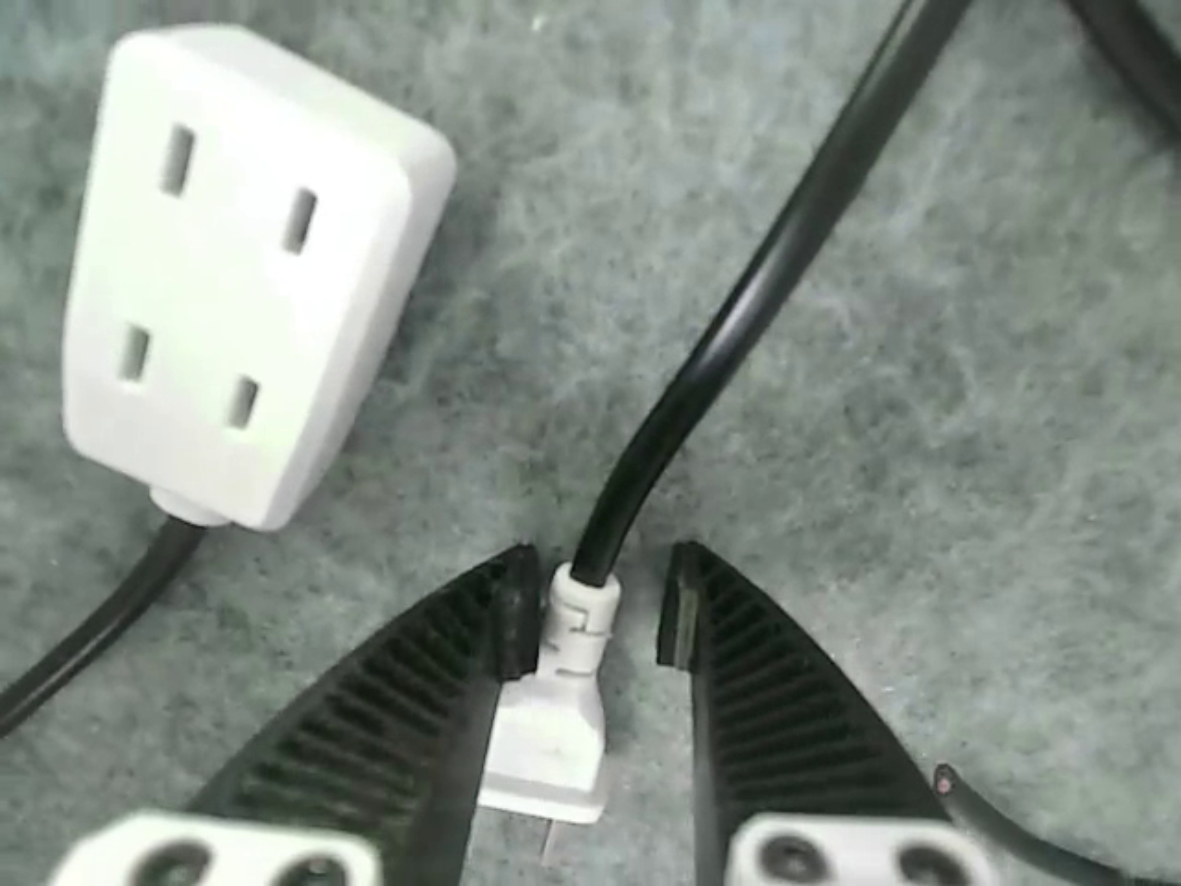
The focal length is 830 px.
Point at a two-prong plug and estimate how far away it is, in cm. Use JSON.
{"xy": [548, 730], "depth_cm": 12.0}
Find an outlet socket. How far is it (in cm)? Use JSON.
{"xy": [231, 277], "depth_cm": 8.3}
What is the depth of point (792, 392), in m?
0.110
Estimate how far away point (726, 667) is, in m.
0.099
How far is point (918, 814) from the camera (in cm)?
7.9
